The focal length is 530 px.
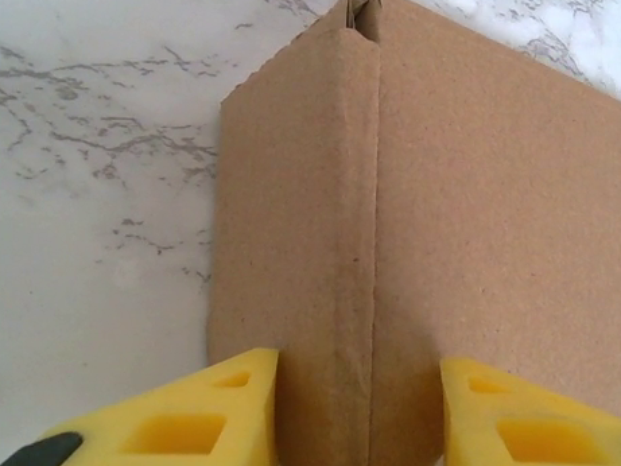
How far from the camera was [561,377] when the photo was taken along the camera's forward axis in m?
0.111

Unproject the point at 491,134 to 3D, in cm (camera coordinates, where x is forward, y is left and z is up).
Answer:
(10.4, -3.7, 2.0)

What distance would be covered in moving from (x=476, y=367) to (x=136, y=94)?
88 mm

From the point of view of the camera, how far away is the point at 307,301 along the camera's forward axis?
0.290 feet

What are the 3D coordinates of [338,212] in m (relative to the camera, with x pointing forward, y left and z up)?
(0.084, -0.005, 0.003)

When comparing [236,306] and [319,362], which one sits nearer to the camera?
[319,362]

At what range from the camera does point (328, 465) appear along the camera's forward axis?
0.267 feet

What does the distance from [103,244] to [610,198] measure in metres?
0.118

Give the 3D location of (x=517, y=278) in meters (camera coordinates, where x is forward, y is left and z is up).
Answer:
(0.104, -0.042, -0.009)

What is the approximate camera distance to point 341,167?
0.084m

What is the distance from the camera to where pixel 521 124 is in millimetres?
109

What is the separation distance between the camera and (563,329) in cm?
11.1

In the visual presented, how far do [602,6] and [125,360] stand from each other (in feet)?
0.802

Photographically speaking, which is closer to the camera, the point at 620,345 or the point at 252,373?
the point at 252,373

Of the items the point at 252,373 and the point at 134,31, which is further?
the point at 134,31

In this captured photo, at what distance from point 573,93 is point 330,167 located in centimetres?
7.3

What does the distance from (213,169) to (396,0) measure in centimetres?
5.6

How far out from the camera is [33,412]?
103 millimetres

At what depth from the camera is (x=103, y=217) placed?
11.1cm

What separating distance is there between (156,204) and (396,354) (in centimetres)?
6.2

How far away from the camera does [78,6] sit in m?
0.110
